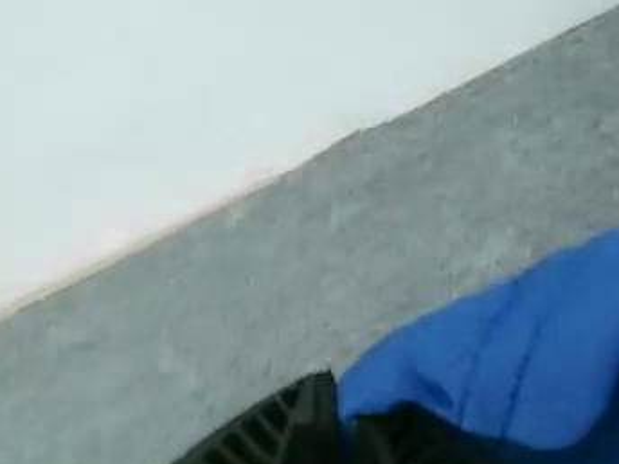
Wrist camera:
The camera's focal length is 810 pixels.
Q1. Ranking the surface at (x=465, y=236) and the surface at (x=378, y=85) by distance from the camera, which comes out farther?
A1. surface at (x=378, y=85)

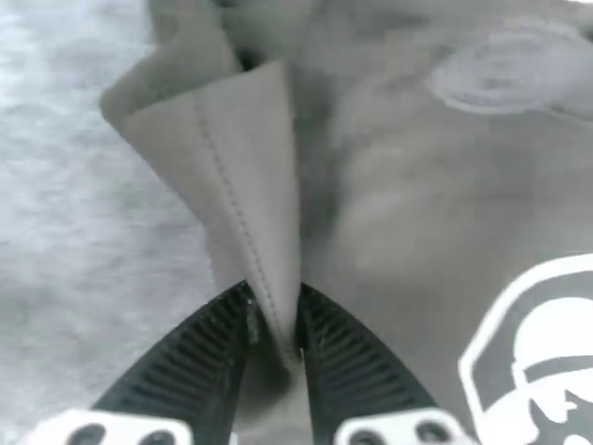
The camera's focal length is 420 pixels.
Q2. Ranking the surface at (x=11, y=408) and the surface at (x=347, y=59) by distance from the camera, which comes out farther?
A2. surface at (x=11, y=408)

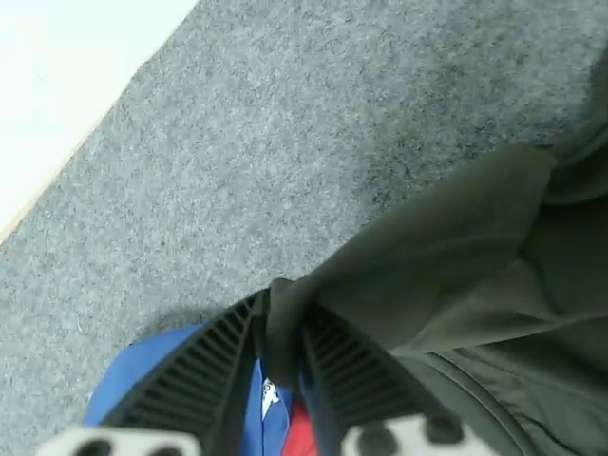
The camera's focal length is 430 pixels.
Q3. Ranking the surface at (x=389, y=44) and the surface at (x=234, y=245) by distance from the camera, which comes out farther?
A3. surface at (x=234, y=245)

